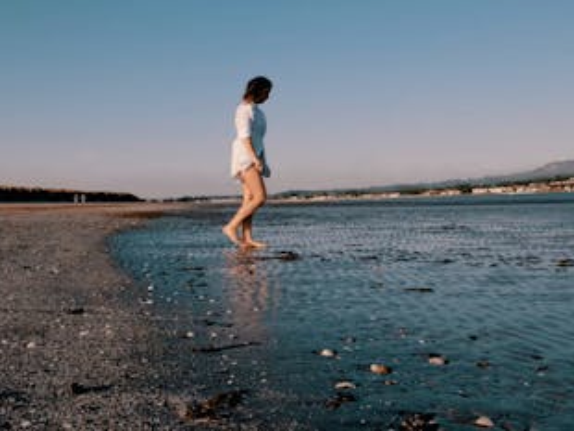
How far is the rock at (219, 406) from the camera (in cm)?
318.2
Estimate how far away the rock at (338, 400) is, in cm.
326.9
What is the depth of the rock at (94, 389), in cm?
343.8
